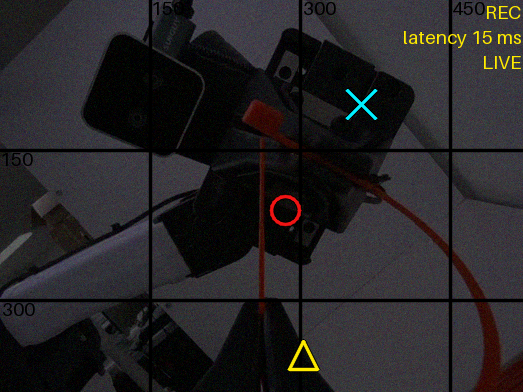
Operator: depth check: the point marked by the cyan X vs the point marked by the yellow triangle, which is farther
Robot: The point marked by the cyan X.
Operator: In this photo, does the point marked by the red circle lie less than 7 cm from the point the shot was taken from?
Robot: No.
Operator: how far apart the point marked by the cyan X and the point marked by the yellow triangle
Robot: 11.7 cm.
